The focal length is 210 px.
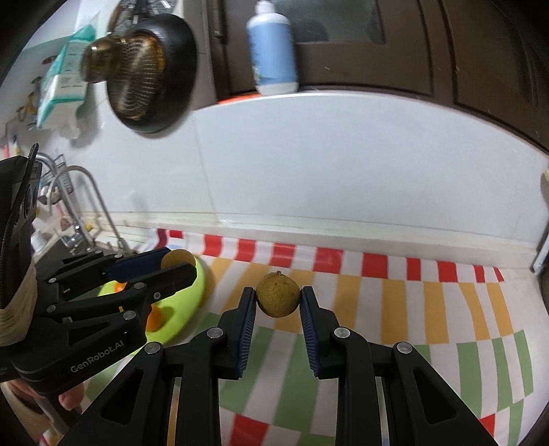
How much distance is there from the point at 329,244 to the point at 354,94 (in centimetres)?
22.1

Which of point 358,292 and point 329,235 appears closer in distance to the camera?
point 358,292

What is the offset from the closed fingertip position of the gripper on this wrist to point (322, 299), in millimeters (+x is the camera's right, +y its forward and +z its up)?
(58, 142, -49)

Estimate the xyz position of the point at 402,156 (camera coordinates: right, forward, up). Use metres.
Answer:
(0.164, 0.229, 0.104)

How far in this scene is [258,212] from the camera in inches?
13.66

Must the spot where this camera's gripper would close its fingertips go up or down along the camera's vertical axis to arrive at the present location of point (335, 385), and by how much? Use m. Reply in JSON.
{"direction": "down", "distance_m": 0.119}

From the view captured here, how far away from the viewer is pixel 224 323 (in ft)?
0.27

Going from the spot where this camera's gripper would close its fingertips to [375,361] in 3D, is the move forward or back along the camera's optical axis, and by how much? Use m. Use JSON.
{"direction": "back", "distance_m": 0.069}

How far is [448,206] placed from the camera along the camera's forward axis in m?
0.24

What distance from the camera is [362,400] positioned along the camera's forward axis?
0.04 meters

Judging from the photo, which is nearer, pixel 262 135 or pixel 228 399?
pixel 228 399

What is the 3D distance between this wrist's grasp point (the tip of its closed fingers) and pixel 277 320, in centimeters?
14.1

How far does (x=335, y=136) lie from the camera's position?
243 mm

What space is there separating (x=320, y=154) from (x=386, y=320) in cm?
23.3

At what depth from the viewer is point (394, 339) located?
0.20 metres

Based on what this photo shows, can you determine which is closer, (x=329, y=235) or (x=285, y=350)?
(x=285, y=350)

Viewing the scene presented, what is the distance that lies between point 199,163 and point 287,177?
149 mm

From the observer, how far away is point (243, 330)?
0.08 meters

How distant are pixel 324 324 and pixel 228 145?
0.930ft

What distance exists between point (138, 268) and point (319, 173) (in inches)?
9.67

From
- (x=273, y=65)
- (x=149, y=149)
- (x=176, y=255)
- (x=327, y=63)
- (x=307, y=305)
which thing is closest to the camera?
(x=307, y=305)

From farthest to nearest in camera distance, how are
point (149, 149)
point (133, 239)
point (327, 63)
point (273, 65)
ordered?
point (133, 239) → point (149, 149) → point (327, 63) → point (273, 65)

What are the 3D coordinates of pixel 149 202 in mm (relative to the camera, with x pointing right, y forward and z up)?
(-287, 408, 75)

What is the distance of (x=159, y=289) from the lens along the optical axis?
12.3 centimetres

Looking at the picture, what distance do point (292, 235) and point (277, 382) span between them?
8.58 inches

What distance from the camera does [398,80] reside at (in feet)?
0.70

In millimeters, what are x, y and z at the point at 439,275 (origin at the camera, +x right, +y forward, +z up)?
(258, 260, -63)
